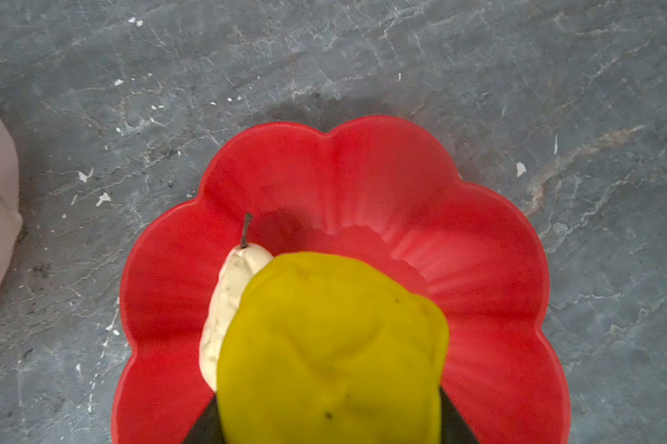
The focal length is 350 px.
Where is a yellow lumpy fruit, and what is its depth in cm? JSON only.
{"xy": [332, 355], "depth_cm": 7.9}
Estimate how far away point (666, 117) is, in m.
0.27
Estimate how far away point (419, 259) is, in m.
0.25
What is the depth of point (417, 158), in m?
0.23
